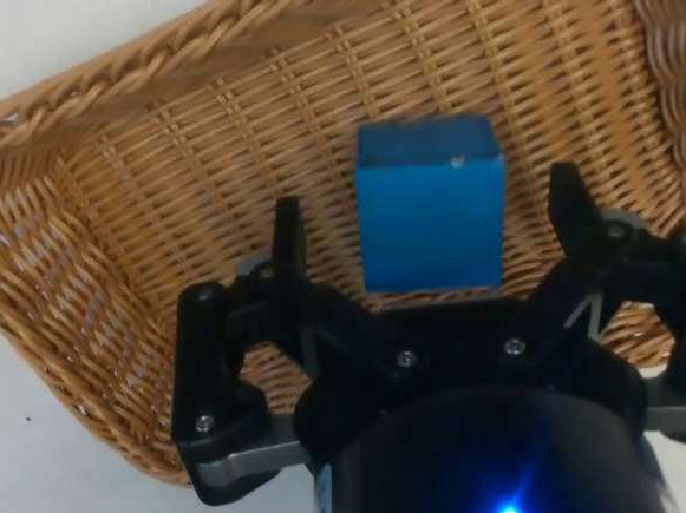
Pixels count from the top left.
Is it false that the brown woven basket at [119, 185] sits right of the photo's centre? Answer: yes
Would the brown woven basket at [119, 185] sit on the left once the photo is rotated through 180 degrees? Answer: no
